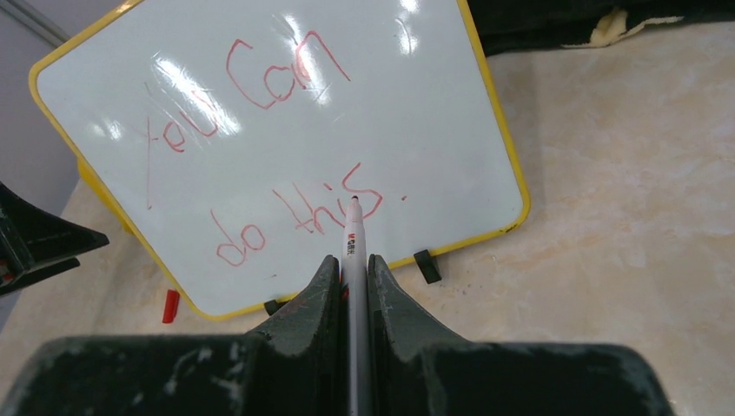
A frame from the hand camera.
**Question:** what is distance of point x=709, y=73 to the camera
(Unit: inches)
**Answer:** 12.8 inches

**Question:** farther from camera: point x=294, y=55 or point x=129, y=234?
**Answer:** Point x=129, y=234

**Question:** How far away from the viewer does point x=702, y=46 sit in inches?
**Answer:** 13.3 inches

**Question:** Which sits in front relative to the camera, point x=357, y=333 or point x=454, y=211?
**Answer:** Point x=357, y=333

**Question:** depth of point x=652, y=94
(Unit: inches)
**Answer:** 13.3 inches

